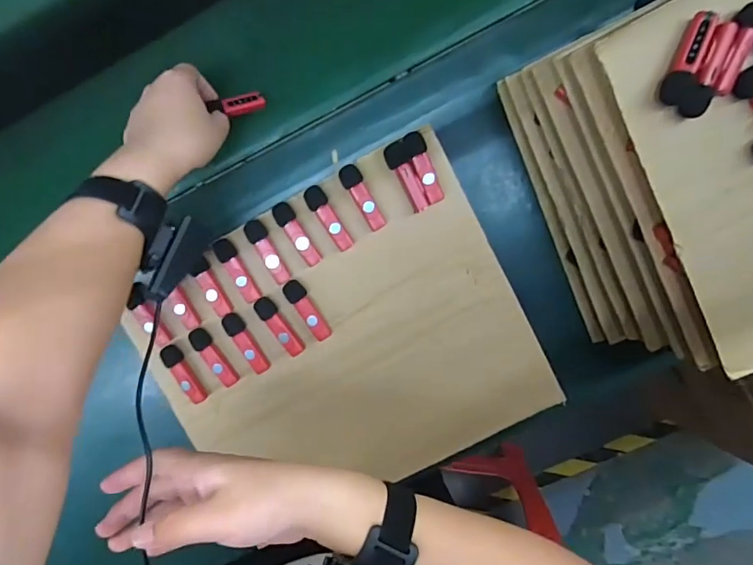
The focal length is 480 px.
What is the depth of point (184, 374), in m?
0.464
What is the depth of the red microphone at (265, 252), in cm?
44.9
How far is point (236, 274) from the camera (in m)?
0.446
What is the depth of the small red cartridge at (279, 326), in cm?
46.2
